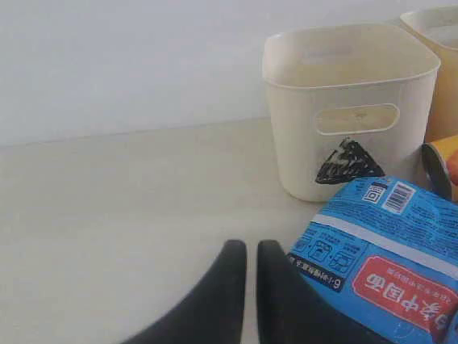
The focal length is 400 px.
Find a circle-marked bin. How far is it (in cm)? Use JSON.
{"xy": [350, 88], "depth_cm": 35.5}
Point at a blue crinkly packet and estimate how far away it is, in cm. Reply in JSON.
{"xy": [391, 253], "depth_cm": 28.5}
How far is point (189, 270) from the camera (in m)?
0.386
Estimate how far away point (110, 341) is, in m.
0.326
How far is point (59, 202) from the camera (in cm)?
52.4
